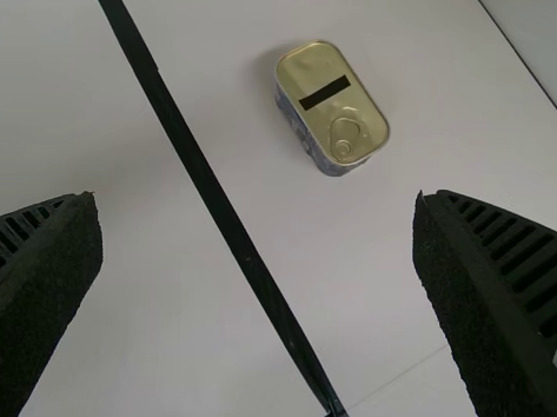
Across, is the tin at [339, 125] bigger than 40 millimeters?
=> Yes
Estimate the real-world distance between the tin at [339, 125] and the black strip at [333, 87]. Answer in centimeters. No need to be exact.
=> 3 centimeters
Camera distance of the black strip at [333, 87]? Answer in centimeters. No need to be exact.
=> 36 centimeters
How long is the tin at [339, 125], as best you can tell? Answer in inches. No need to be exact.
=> 4 inches
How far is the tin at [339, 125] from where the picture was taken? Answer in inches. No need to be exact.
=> 14 inches
